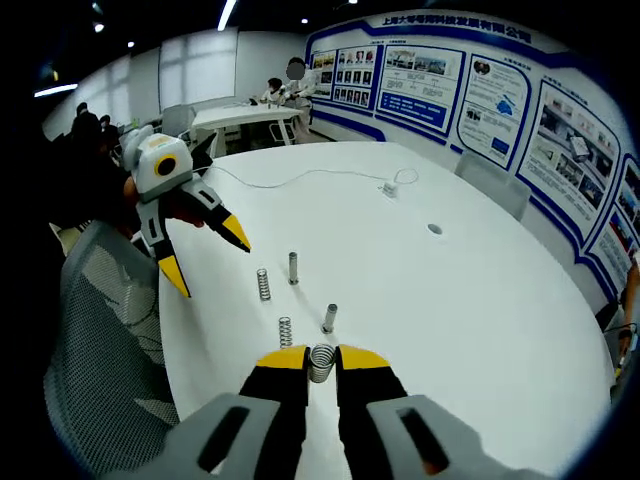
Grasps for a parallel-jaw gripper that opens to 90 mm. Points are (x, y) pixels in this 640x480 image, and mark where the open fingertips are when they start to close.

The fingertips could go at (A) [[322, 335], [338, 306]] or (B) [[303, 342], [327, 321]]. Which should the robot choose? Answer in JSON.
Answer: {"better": "A", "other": "finger_hits_object"}

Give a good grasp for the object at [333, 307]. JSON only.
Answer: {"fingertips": [[319, 327], [339, 312]]}

